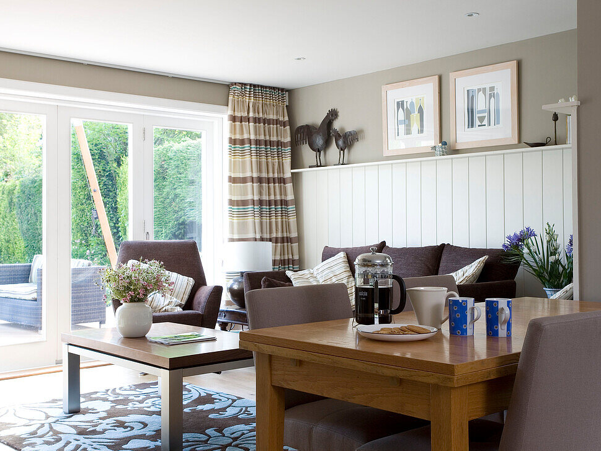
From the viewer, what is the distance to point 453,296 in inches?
80.5

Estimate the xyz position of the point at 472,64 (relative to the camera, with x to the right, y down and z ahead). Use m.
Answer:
(1.37, -1.28, 5.25)

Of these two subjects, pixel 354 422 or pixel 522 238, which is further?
pixel 522 238

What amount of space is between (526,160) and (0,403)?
401 centimetres

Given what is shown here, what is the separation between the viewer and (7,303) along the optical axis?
5.34m

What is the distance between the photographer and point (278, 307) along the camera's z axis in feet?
7.57

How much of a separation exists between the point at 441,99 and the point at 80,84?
2996 mm

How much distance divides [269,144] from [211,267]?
1.34 m

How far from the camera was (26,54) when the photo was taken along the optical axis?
5.27m

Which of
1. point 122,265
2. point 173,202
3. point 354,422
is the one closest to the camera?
point 354,422

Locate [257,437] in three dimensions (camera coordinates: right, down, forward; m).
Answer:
(-0.13, 0.64, 2.01)

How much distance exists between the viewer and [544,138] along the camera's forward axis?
482 centimetres

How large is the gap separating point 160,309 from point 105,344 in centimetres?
138

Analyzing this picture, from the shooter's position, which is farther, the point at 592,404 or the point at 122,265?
the point at 122,265

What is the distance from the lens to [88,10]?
420 cm

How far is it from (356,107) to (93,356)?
11.2 ft

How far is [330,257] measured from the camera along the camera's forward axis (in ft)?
19.2

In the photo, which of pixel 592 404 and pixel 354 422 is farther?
pixel 354 422

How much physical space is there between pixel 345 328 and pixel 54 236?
415 centimetres

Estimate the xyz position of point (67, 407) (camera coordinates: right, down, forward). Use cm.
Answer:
(-139, 109, 399)

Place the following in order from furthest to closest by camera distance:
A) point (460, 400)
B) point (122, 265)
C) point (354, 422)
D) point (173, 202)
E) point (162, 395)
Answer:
1. point (173, 202)
2. point (122, 265)
3. point (162, 395)
4. point (354, 422)
5. point (460, 400)

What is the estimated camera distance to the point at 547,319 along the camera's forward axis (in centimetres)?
141

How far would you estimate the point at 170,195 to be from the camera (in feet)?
20.6
